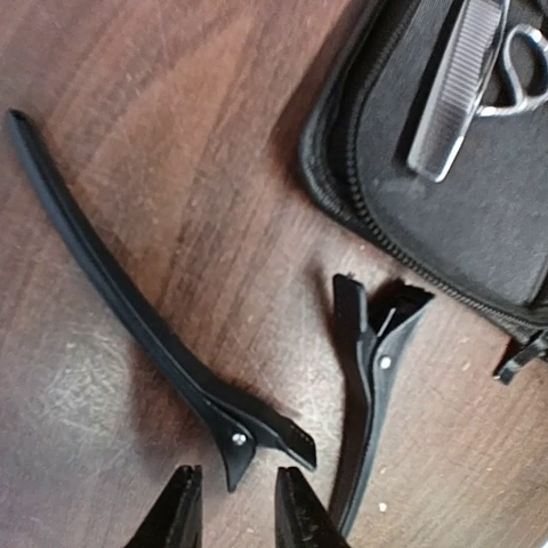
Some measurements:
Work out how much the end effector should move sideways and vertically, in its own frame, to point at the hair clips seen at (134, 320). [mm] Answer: Move 25 mm left and 43 mm up.
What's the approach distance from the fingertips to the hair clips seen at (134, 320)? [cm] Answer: Approximately 1.3 cm.
